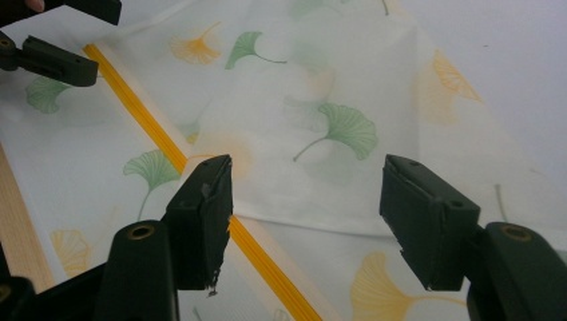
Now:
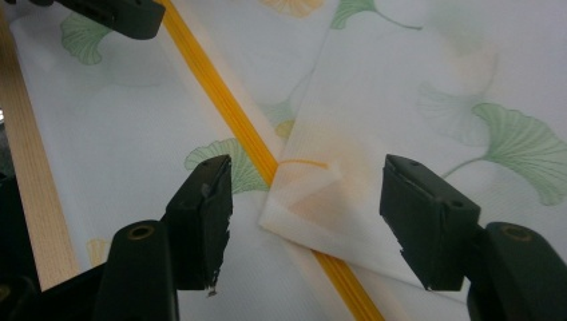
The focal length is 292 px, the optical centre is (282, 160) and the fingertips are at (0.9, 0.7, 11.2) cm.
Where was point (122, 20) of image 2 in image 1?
[67, 74]
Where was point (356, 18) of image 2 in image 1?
[242, 60]
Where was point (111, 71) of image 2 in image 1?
[67, 116]
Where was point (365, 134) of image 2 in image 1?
[248, 133]
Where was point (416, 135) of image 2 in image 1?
[282, 130]
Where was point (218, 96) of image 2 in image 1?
[146, 123]
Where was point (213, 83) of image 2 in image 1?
[143, 116]
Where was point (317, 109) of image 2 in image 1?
[216, 122]
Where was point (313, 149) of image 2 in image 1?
[212, 147]
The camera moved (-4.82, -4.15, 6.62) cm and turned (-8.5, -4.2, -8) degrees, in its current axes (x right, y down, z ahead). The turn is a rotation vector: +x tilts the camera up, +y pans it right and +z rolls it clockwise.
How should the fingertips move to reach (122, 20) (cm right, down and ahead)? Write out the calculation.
Same point in image 1: (67, 74)
Lens distortion: small, but there's too little parallax to triangulate reliably
Depth ≈ 12.7 cm
Right of the camera = (x - centre x) · depth / focal length = (122 - 282) · 12.7 / 292 = -7.0 cm
Down from the camera = (y - centre y) · depth / focal length = (20 - 160) · 12.7 / 292 = -6.1 cm
Offset = (right, down, depth) - fingertips = (-7.0, -6.1, 12.7) - (0.9, 0.7, 11.2) = (-7.9, -6.8, 1.5) cm
Would closing now pinch that exact spot? no
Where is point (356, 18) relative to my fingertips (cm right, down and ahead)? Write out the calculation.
Same point in image 1: (242, 60)
Lens distortion: small
Corrected for the turn = (242, 60) rotated by (8.5, 4.2, 8) degrees = (280, 6)
Disparity in x = 280 - 356 = -76 px
Pixels from centre = 280 - 282 = -2 px
Depth = (focal length · move right - pixels from centre · move ahead) / disparity = (292 · (-4.82) - (-2) · 6.62) / (-76) = (-1407.44 - (-13.24)) / (-76) = -1394.2 / (-76) = 18.3 cm
Right of the camera = (x - centre x) · depth / focal length = (356 - 282) · 18.3 / 292 = 4.6 cm
Down from the camera = (y - centre y) · depth / focal length = (18 - 160) · 18.3 / 292 = -8.9 cm
Offset = (right, down, depth) - fingertips = (4.6, -8.9, 18.3) - (0.9, 0.7, 11.2) = (3.7, -9.6, 7.1) cm
Would closing now pinch that exact spot? no
